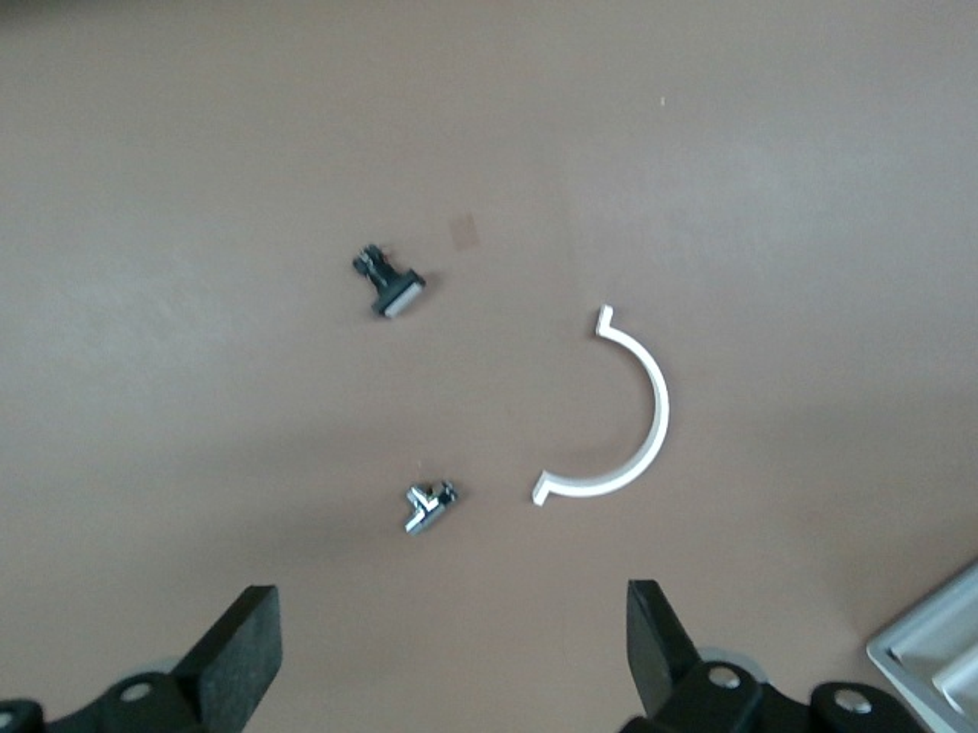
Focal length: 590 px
How far is the curved strip from the end effector fingertips (cm)? A rough figure will do. 41cm
